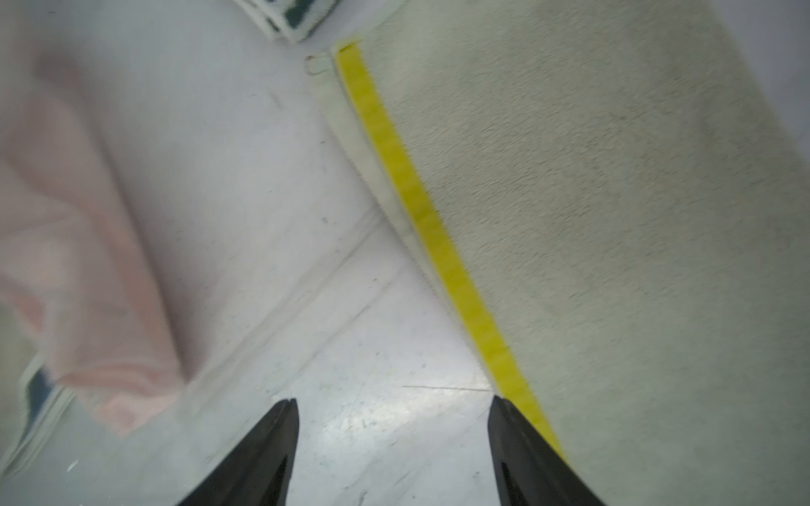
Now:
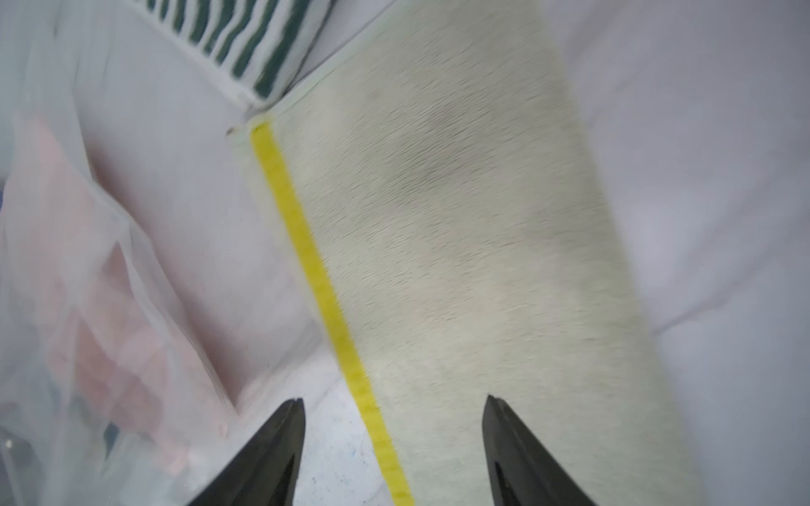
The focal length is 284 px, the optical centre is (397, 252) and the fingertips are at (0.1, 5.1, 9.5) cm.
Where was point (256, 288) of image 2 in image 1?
[248, 234]
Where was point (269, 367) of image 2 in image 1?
[249, 327]
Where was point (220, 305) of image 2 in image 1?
[200, 256]
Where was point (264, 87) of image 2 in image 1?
[295, 16]
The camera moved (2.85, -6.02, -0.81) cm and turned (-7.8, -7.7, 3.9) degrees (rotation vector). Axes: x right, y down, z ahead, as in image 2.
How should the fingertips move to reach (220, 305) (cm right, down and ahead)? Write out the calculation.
Match in image 1: (200, 256)
Lens distortion: small
Without the rotation = (200, 256) rotated by (7.8, 7.7, -3.9) degrees = (251, 230)
Parallax in y = 230 - 305 = -75 px
Pixels from centre = 230 - 252 = -22 px
Depth = (focal length * move down - pixels from centre * move ahead) / parallax = (284 * (-6.02) - (-22) * (-0.81)) / (-75) = (-1709.68 - 17.82) / (-75) = -1727.5 / (-75) = 23.0 cm
Right of the camera: about -14.2 cm
Down from the camera: about 4.0 cm
From the fingertips = (right, down, depth) - fingertips = (-14.2, 4.0, 23.0) - (0.1, 5.1, 9.5) = (-14.3, -1.1, 13.5) cm
Between the fingers? no
